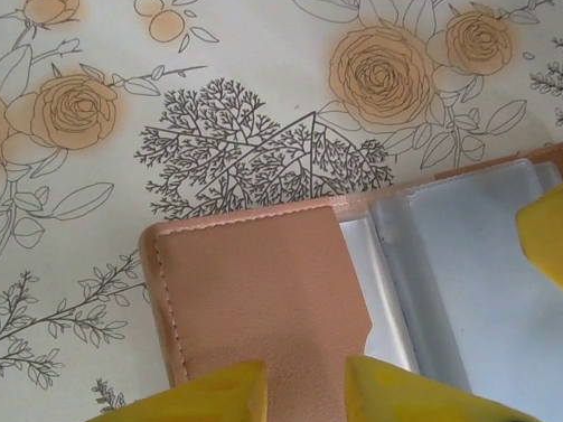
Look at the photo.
Input: What is the distance between the camera and point (183, 123), in cm? Use a full sentence.
Output: Point (183, 123) appears at a camera distance of 15 centimeters.
Input: Depth estimate for point (490, 336), please. In cm, please. Use a full sentence.
Output: Relative to the camera, point (490, 336) sits at a depth of 14 centimeters.
Input: Point (379, 253) — depth, in cm? Use a full sentence.
Output: The depth of point (379, 253) is 15 centimeters.
Input: How far away from the viewer does point (264, 2) sit, in cm? Use a full sentence.
Output: Point (264, 2) has a depth from the camera of 16 centimeters.
Input: Work out how far point (138, 74) is from point (186, 387). In cm, please. Use a full sentence.
Output: The estimated distance from point (186, 387) to point (138, 74) is 11 centimeters.
Input: If I drew a straight line from point (21, 167) to point (183, 123), how long would it be, in cm? Use a full sentence.
Output: The distance of point (21, 167) from point (183, 123) is about 5 centimeters.
Input: Which is the far one, point (186, 387) or point (138, 74)? Use a full sentence.
Output: Of point (186, 387) and point (138, 74), the one sitting further away is point (138, 74).
